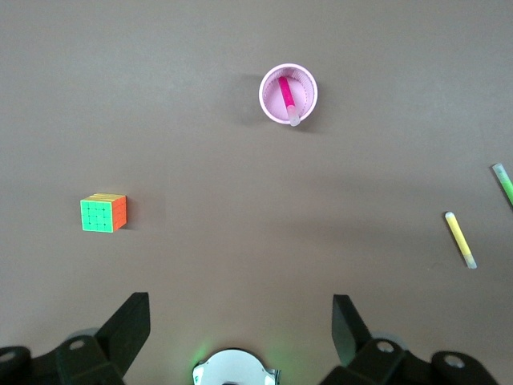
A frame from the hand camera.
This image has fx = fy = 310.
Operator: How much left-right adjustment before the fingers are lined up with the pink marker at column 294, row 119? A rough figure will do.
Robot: right 0.06 m
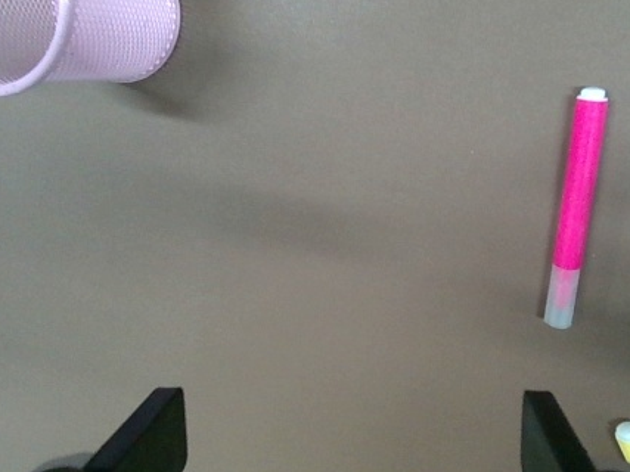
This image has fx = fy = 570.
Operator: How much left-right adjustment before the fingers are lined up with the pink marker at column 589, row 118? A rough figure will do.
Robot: right 0.11 m
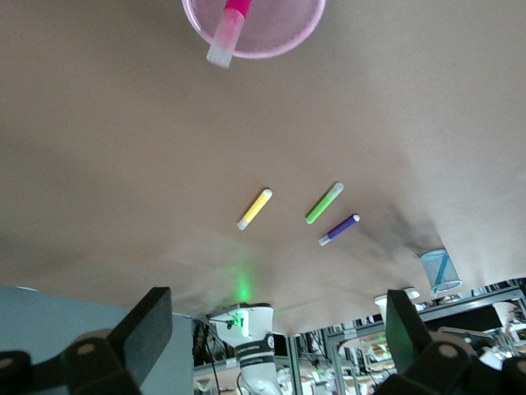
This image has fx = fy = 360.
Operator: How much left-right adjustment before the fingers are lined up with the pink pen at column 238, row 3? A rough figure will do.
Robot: left 0.03 m
